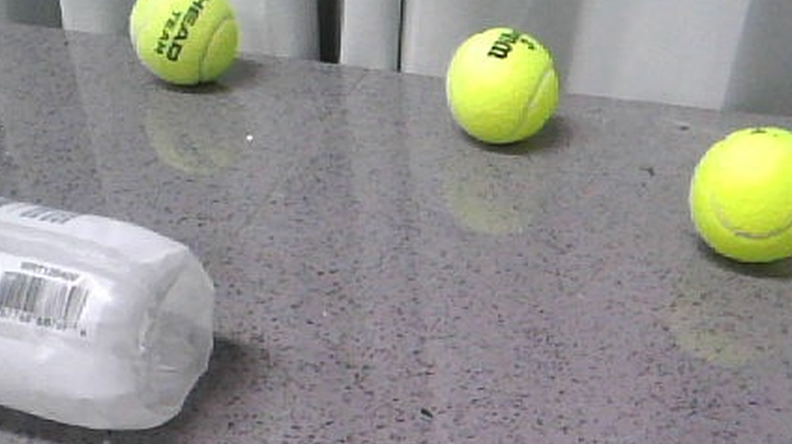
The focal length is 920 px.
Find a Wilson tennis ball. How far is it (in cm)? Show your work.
Location: (502, 79)
Edges: (501, 29), (501, 143)
Size in pixels = 143 − 29 = 114 px
Actual size ≈ 6.6 cm
Depth = focal length × actual size ÷ size in pixels = 920 × 6.6 ÷ 114 = 53.3 cm
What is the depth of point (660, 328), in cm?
42.3
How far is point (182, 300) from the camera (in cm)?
33.2
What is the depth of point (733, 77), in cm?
64.3
